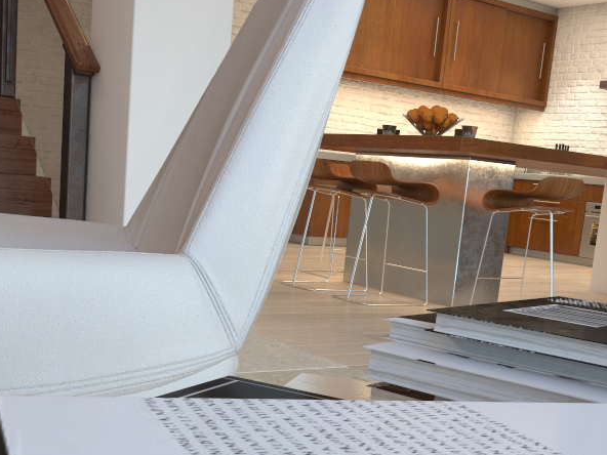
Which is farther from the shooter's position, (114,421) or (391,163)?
(391,163)

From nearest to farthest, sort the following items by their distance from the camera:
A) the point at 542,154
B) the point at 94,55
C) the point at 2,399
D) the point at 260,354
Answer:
the point at 2,399 < the point at 260,354 < the point at 94,55 < the point at 542,154

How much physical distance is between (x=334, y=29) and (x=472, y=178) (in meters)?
3.65

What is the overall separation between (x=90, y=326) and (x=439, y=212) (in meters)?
4.12

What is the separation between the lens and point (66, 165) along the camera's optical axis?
4.00m

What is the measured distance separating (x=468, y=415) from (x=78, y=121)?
3.87 metres

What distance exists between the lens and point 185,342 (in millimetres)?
1338

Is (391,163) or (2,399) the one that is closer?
(2,399)

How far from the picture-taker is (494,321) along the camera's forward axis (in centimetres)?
49

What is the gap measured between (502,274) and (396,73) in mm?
2857

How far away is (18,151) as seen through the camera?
4549mm

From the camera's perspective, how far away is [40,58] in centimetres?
440

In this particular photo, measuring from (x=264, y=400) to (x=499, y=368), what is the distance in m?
0.22

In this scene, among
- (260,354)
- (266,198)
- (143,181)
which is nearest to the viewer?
(266,198)

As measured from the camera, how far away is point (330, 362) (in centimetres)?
321

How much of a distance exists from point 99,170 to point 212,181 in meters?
2.60

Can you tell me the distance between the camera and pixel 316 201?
882cm

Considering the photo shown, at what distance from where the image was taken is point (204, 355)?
136 centimetres

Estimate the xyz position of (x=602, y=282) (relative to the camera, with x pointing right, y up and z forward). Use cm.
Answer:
(224, -42, 673)

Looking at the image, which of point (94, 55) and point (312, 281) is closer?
point (94, 55)

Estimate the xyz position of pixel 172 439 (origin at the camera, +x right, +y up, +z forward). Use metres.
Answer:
(-0.04, -0.06, 0.25)

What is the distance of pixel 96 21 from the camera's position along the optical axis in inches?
157

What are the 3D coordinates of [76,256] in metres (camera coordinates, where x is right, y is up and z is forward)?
(-0.31, -0.04, 1.24)
